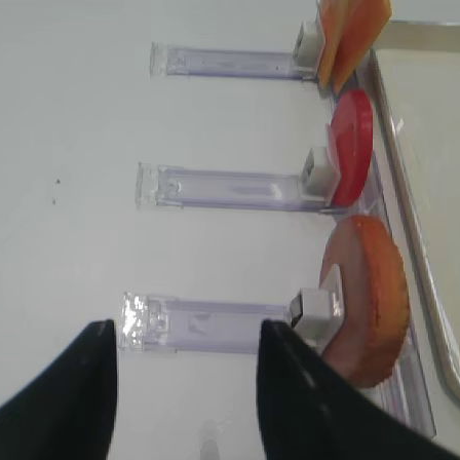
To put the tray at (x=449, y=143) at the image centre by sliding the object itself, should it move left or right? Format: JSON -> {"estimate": "left"}
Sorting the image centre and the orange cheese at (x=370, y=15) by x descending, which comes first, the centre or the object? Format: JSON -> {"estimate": "the object"}
